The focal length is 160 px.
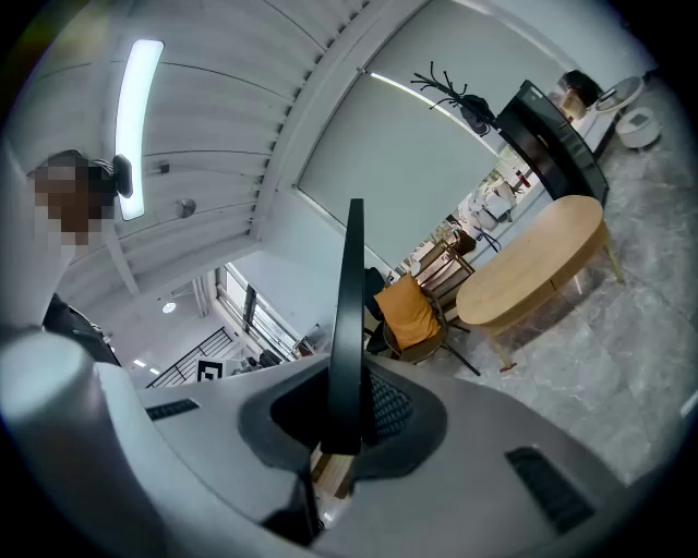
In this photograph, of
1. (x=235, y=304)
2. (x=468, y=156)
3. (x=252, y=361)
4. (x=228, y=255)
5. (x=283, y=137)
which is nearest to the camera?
(x=252, y=361)

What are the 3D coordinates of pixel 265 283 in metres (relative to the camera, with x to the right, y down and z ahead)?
(-1.644, 0.153, 3.027)

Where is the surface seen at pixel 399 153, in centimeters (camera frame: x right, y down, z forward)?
(52.4, -129.2, 146.2)

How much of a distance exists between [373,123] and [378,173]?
0.58 metres

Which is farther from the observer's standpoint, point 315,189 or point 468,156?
point 315,189

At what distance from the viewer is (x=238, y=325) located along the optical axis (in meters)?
5.43

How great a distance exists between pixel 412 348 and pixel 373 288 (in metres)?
0.84

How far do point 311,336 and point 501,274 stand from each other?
248.0 cm

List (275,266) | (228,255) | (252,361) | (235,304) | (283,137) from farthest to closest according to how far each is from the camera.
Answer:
(235,304)
(275,266)
(228,255)
(283,137)
(252,361)

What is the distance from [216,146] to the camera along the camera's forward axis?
3.676ft

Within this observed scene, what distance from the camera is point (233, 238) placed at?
2279mm

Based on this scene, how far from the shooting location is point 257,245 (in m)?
2.56

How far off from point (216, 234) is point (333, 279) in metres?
1.81

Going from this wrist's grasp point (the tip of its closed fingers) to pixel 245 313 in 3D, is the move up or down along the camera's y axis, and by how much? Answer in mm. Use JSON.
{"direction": "down", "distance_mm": 1110}

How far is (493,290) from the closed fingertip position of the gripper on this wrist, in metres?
0.98

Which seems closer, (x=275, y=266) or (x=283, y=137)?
(x=283, y=137)

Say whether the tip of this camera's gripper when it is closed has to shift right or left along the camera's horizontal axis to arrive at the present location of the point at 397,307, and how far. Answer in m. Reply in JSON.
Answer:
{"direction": "right", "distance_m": 0.370}

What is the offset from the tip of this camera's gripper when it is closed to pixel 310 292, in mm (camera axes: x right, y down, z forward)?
(-619, 210, 2467)

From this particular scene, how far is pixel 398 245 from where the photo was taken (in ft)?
6.28

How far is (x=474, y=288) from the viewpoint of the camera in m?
0.88

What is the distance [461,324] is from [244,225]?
3.15m

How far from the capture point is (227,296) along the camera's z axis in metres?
4.96

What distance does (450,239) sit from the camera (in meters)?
1.56

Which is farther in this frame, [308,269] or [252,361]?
[308,269]

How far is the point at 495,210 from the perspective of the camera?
111.9cm

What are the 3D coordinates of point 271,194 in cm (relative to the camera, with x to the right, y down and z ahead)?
(-108.0, -112.2, 201.3)

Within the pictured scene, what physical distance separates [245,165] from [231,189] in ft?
1.14
